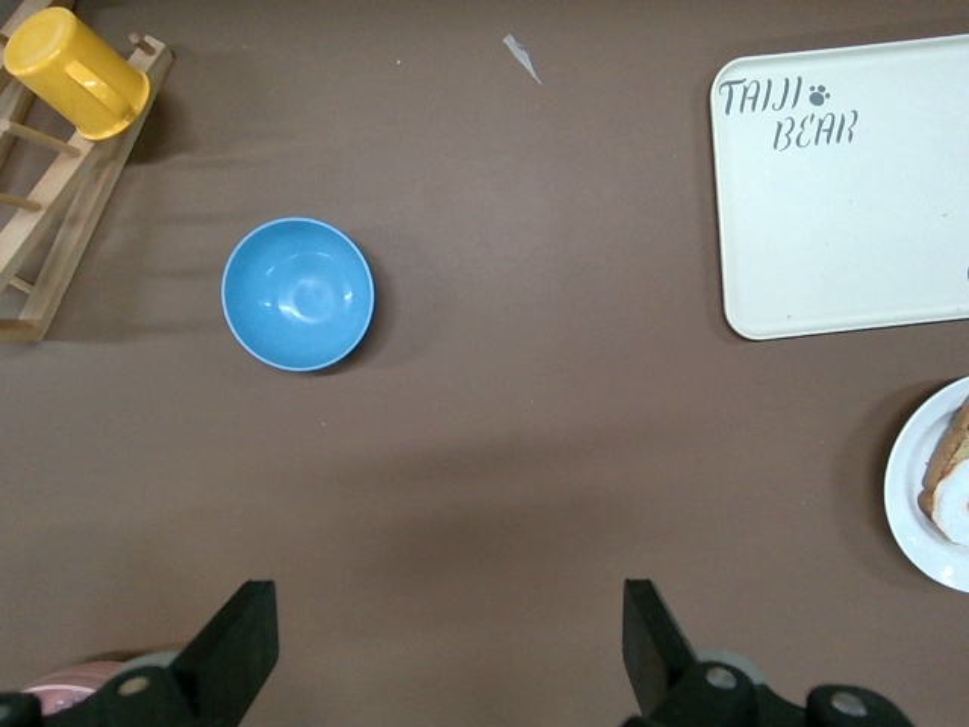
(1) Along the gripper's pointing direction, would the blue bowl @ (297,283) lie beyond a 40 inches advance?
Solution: No.
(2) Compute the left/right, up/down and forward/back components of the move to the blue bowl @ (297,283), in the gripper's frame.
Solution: 0.17 metres left; 0.11 metres up; 0.40 metres forward.
